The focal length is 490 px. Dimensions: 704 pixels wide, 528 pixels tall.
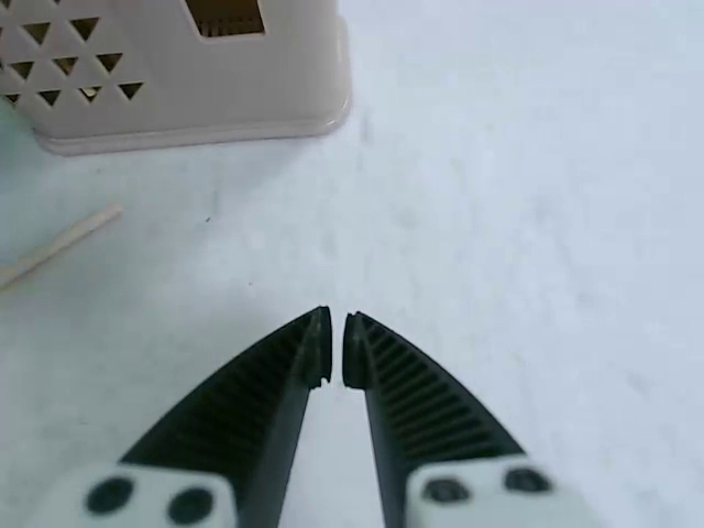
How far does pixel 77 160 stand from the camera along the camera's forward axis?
21.7 cm

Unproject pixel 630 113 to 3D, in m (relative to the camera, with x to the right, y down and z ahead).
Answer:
(0.117, -0.066, 0.218)

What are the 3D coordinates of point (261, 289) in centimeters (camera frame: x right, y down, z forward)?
(-4.0, 1.0, 19.4)

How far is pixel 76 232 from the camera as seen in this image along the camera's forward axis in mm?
205

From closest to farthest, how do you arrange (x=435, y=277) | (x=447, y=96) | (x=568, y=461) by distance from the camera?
(x=568, y=461) < (x=435, y=277) < (x=447, y=96)

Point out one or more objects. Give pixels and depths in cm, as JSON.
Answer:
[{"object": "basket", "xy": [188, 95], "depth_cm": 18.6}]

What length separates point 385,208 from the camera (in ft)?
0.67

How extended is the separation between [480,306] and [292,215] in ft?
0.28

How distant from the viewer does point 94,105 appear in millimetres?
188

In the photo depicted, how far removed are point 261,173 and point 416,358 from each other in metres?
0.13

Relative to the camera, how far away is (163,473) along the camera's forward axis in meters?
0.08

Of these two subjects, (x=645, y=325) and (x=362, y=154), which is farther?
(x=362, y=154)

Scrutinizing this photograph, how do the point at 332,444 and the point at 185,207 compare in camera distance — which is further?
the point at 185,207

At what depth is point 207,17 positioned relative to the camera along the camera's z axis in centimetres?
15.9

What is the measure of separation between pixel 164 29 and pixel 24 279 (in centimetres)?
11.6

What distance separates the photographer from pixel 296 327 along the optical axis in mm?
129

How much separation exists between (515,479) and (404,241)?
0.13 metres

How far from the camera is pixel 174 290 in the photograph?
19.5 cm
